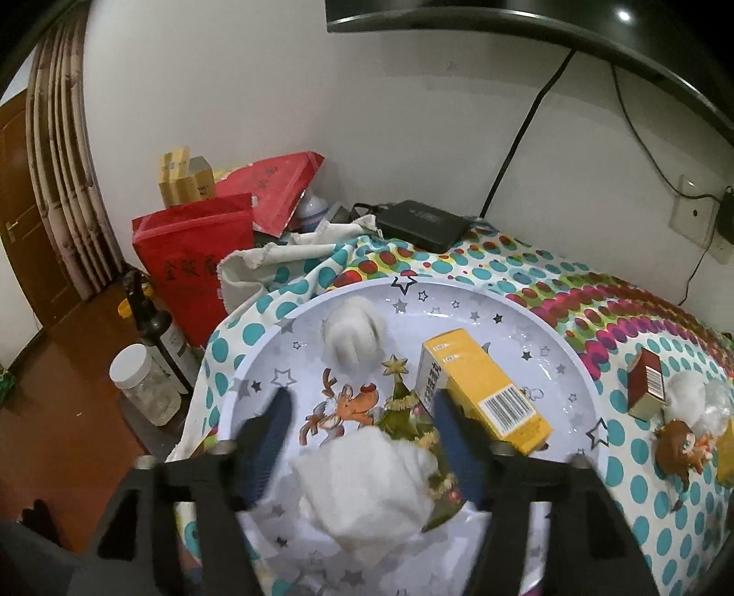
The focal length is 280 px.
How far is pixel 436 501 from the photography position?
0.432ft

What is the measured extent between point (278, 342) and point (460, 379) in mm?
135

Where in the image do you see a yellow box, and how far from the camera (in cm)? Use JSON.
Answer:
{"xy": [486, 394], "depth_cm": 12.9}

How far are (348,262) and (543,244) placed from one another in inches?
11.64

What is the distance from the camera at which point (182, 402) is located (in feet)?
1.151

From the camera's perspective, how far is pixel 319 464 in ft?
0.373

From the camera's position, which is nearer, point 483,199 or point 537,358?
point 537,358

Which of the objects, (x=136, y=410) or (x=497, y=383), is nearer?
(x=497, y=383)

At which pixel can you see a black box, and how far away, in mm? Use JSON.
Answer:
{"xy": [424, 222], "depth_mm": 356}

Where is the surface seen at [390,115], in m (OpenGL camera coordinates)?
(0.043, 0.308, -0.349)

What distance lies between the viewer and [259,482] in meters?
0.073

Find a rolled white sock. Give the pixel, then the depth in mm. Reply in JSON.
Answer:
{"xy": [351, 337], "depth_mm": 188}

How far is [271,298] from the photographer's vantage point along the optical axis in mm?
276

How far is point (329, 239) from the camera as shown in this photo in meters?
0.334

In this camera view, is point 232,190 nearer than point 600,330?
No

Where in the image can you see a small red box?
[644, 382]

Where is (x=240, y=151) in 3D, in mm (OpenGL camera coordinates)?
(-276, 375, -519)

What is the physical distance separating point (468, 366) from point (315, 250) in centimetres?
23.2

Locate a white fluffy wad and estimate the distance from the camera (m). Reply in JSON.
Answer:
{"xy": [367, 486], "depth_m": 0.108}

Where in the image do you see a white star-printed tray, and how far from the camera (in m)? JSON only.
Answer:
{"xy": [539, 325], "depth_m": 0.200}

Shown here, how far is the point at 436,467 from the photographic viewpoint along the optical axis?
4.76 inches

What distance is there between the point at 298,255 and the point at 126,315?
1681mm

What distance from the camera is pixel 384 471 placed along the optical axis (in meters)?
0.112
